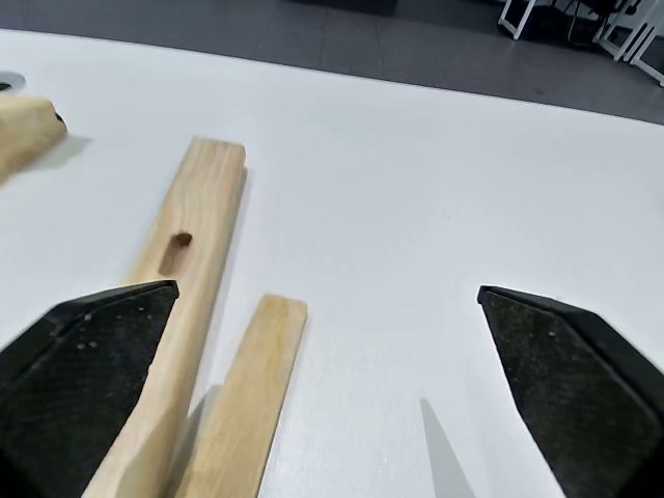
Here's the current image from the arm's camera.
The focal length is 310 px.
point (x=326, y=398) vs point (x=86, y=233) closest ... Point (x=326, y=398).
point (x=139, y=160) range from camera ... 223 mm.
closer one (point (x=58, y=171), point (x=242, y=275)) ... Point (x=242, y=275).
